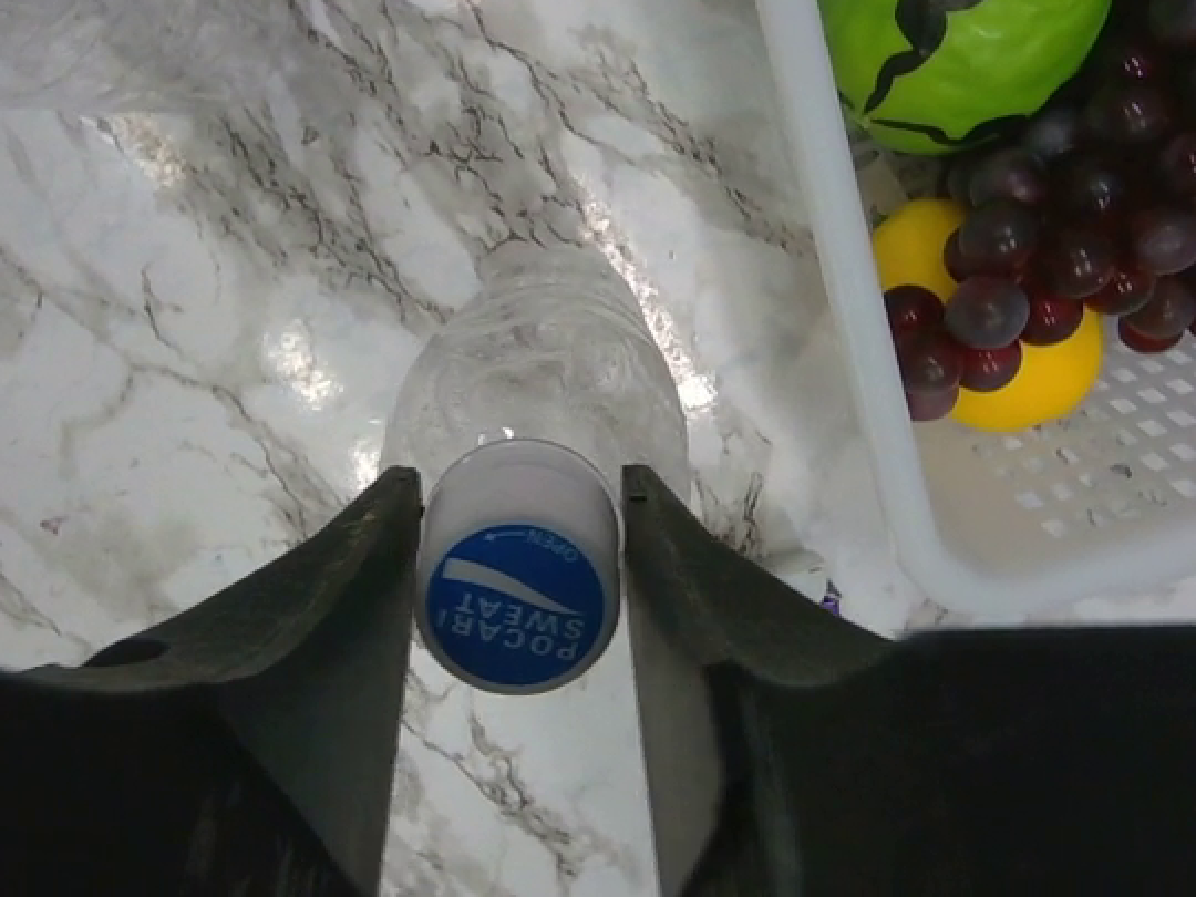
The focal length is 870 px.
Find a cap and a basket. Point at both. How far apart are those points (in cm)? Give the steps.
Cap: pixel (521, 530), depth ≈ 12.0 cm
Basket: pixel (1128, 497), depth ≈ 26.8 cm
Offset across the image ≈ 18.4 cm
Depth offset = 26.8 - 12.0 = 14.8 cm
Distance = √(offset across the image² + depth offset²) = √(18.4² + 14.8²) = 23.6 cm
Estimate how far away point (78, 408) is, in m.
0.325
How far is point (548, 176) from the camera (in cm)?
31.2
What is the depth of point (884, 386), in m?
0.230
